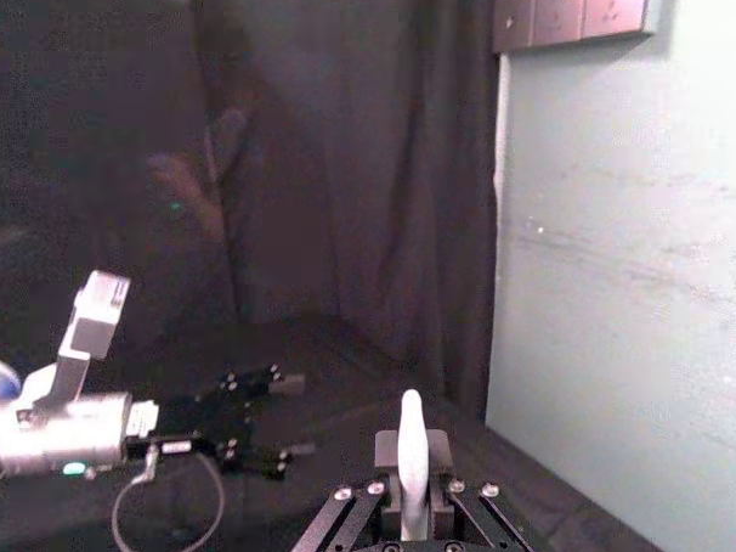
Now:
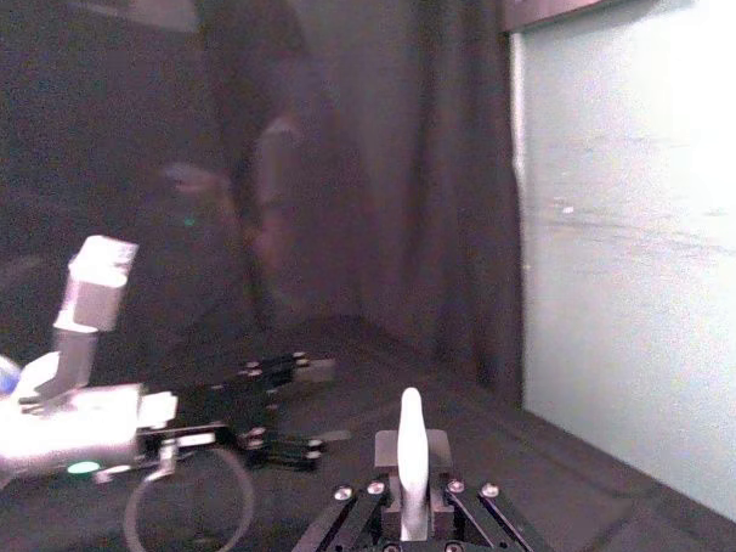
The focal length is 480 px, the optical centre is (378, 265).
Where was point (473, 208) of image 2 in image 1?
[452, 220]
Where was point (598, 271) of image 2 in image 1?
[564, 290]
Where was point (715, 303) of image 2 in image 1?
[665, 332]
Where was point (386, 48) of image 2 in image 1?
[379, 60]
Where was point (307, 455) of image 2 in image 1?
[276, 465]
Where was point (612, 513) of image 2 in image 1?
[545, 527]
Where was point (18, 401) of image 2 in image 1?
[17, 411]
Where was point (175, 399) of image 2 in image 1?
[157, 408]
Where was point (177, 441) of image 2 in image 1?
[159, 448]
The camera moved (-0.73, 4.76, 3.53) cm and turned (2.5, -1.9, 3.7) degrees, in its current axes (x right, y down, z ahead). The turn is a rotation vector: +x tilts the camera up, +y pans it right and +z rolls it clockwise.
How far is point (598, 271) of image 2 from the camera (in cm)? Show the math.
Match in image 1: (564, 290)
Lens distortion: small
With the camera's turn undone = (564, 290) rotated by (-2.5, 1.9, -3.7) degrees = (585, 299)
Parallax in y = 299 - 271 = 28 px
Pixels from centre = 299 - 265 = 34 px
Depth = (focal length · move down - pixels from centre · move ahead) / parallax = (480 · 4.76 - 34 · 3.53) / 28 = (2284.8 - 120.02) / 28 = 2164.78 / 28 = 77.3 cm
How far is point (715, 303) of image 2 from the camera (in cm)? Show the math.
Match in image 1: (665, 332)
Lens distortion: small
With the camera's turn undone = (665, 332) rotated by (-2.5, 1.9, -3.7) degrees = (694, 335)
Parallax in y = 335 - 303 = 32 px
Pixels from centre = 335 - 265 = 70 px
Depth = (focal length · move down - pixels from centre · move ahead) / parallax = (480 · 4.76 - 70 · 3.53) / 32 = (2284.8 - 247.1) / 32 = 2037.7 / 32 = 63.7 cm
